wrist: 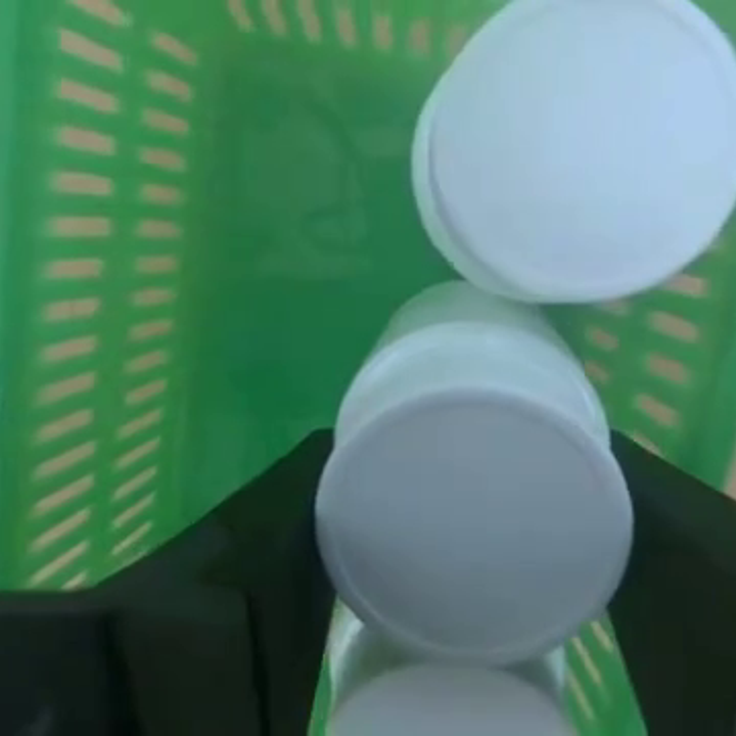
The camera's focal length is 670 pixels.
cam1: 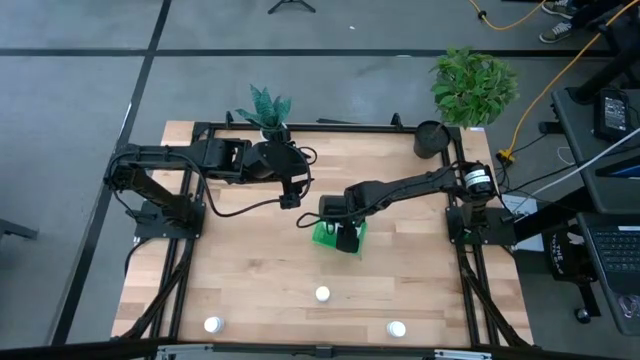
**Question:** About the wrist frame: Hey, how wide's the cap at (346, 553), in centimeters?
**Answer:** Roughly 3.8cm.

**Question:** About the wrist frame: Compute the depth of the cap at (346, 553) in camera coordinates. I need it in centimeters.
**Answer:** Roughly 7.8cm from the viewpoint.

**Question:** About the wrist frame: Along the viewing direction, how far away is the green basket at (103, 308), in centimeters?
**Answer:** Looks like 12.1cm.

